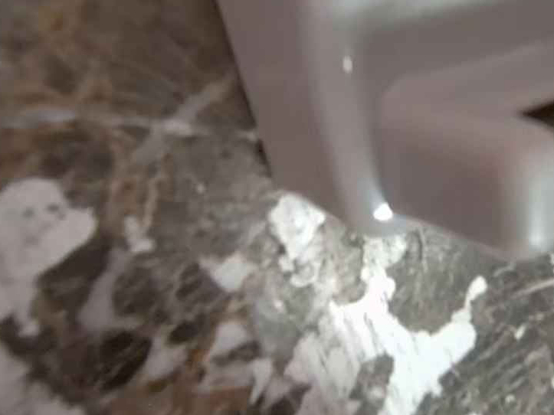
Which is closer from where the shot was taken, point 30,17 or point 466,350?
point 30,17

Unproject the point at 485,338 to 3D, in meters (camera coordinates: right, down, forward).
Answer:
(0.046, 0.027, 0.105)

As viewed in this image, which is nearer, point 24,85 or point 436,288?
point 24,85

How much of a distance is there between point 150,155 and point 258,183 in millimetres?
15

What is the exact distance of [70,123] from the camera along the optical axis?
71 millimetres

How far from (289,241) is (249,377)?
0.076ft

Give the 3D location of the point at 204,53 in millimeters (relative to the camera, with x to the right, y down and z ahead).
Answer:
(-9, -19, 73)

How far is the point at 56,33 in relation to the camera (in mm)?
68

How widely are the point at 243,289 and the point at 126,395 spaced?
0.02 metres

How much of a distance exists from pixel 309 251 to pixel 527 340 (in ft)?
0.20

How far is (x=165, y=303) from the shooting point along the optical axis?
0.08 m

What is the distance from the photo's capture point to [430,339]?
100 mm

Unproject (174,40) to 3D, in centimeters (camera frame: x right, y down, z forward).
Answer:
(-1.2, -2.0, 7.1)

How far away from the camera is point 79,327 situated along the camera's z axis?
78mm

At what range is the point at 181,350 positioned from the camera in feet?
0.28

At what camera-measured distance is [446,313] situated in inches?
3.92

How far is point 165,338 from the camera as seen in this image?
82 millimetres

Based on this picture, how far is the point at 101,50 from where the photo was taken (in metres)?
0.07
